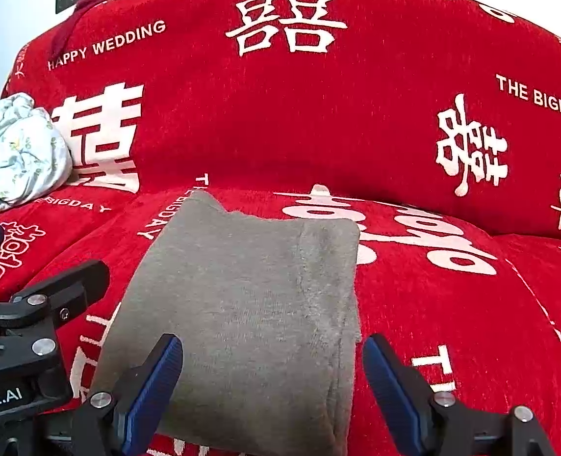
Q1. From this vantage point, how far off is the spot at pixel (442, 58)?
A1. 50.0 cm

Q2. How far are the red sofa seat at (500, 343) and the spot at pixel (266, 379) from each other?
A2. 25.4 cm

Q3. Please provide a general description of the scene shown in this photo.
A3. A folded grey cloth lies on what appears to be a sofa draped in a red cover, which is decorated with white Chinese characters and English wording such as "HAPPY WEDDING". A bundle of pale patterned fabric is visible at the left edge. The dark jaws of a gripper extend into the lower part of the view.

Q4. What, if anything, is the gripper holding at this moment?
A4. The gripper does not appear to be holding anything, as its jaws are open in front of a grey cloth.

